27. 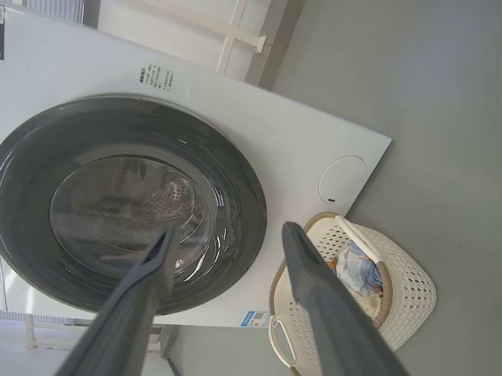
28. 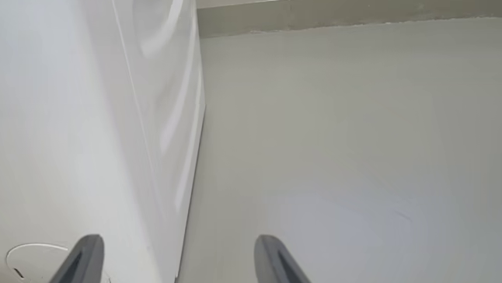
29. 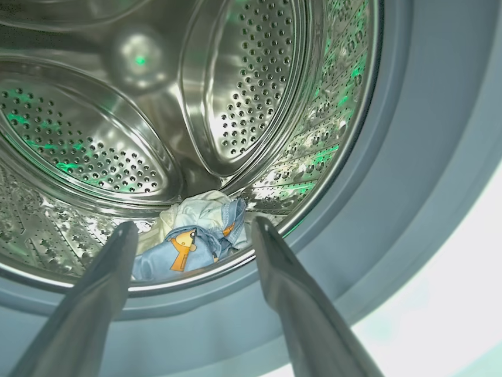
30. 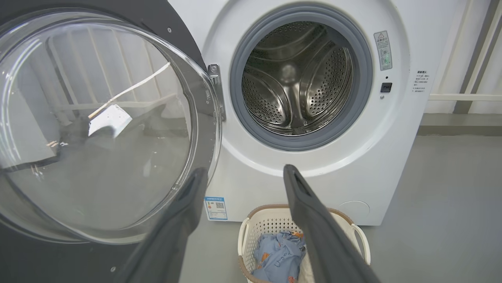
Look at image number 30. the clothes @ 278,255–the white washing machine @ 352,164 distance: 29.9 cm
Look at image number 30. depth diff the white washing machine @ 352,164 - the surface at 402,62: 11.1 cm
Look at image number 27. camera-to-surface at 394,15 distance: 62.8 cm
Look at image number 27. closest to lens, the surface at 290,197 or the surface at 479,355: the surface at 479,355
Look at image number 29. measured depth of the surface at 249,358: 16.6 cm
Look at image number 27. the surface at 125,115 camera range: 31.3 cm
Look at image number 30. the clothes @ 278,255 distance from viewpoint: 48.2 cm
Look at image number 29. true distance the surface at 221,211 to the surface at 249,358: 18.0 cm
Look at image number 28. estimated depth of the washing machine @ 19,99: 21.2 cm
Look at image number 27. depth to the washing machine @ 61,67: 30.9 cm
